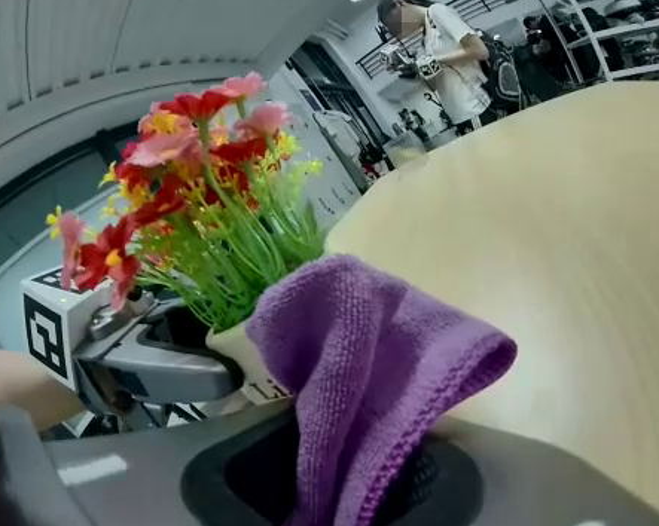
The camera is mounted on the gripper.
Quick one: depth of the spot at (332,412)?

It's 0.066 meters away.

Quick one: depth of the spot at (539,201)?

It's 0.197 meters away.

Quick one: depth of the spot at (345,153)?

It's 3.295 meters away.

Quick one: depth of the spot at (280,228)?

It's 0.138 meters away.

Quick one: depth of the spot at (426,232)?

It's 0.312 meters away.

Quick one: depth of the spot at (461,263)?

It's 0.207 meters away.

